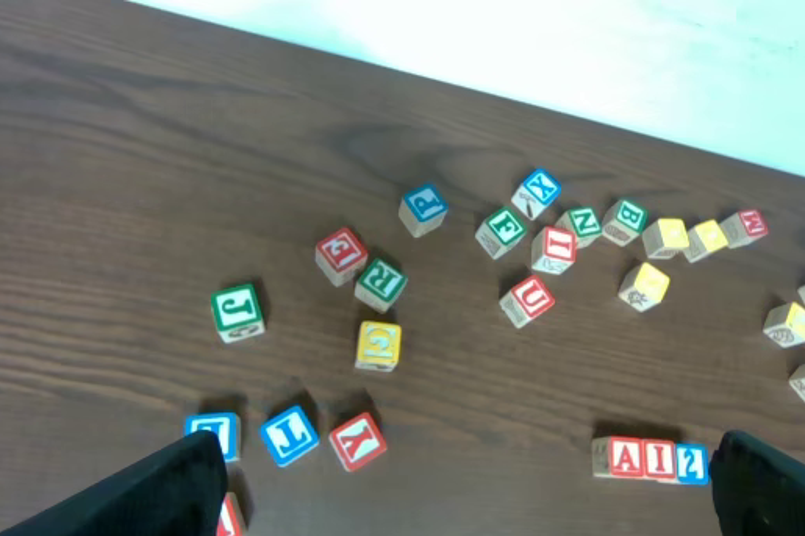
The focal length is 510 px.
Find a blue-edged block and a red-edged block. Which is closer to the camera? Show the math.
Blue-edged block: pixel (289, 435), depth: about 34.1 cm
Red-edged block: pixel (626, 450), depth: about 40.2 cm
Depths: 34.1 < 40.2
Closer to the camera: blue-edged block
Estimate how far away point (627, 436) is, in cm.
43.9
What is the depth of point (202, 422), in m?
0.330
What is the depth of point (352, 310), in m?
0.414
